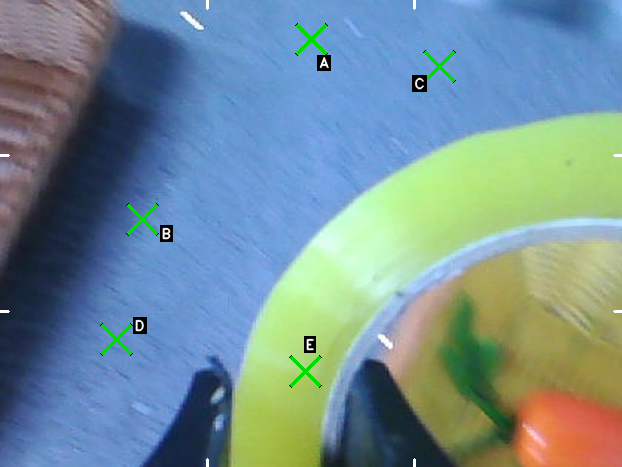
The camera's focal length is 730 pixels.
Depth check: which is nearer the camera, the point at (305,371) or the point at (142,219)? point at (305,371)
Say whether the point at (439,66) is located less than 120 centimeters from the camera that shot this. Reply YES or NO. YES
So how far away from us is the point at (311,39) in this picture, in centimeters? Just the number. 50.7
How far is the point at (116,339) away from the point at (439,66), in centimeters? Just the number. 27.2
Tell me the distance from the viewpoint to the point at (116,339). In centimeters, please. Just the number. 41.7
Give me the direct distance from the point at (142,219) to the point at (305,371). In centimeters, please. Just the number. 37.0
